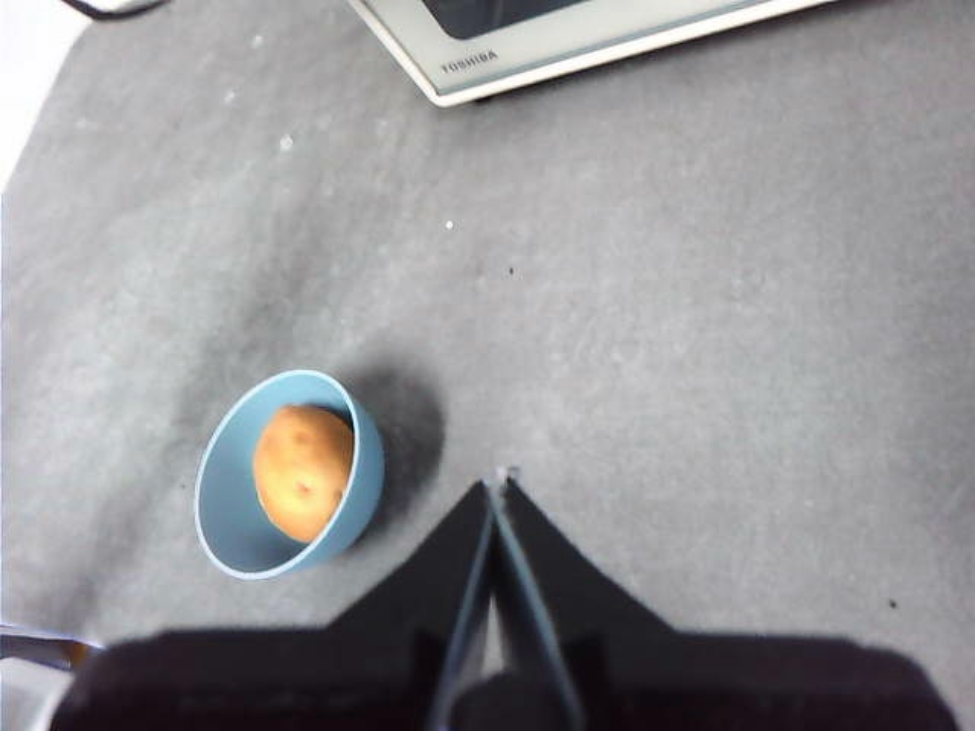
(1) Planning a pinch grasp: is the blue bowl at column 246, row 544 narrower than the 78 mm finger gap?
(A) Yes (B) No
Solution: B
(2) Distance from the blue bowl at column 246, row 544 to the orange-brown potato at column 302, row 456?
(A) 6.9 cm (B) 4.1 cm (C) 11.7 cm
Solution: A
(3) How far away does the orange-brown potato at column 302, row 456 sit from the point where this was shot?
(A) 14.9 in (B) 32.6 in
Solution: A
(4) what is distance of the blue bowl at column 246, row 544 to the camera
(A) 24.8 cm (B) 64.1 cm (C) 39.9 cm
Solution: C
